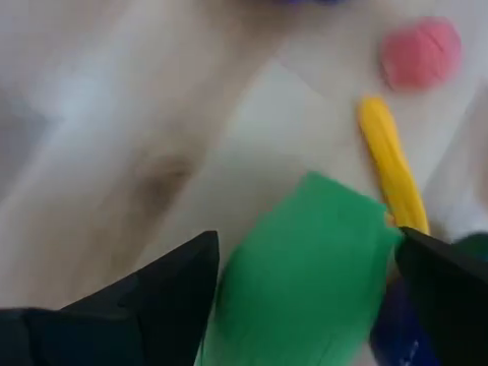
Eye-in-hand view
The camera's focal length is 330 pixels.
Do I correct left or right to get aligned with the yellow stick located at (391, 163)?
right
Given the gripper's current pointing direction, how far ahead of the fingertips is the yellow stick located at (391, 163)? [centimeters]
3.1 centimeters
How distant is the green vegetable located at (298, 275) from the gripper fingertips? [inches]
0.8 inches
